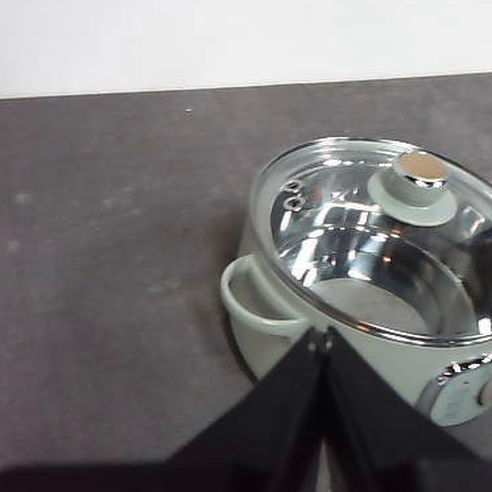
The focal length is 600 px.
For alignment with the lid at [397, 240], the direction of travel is right.
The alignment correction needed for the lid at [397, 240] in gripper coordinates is 73 mm to the right and 141 mm down.
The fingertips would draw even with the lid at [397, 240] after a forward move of 414 mm.
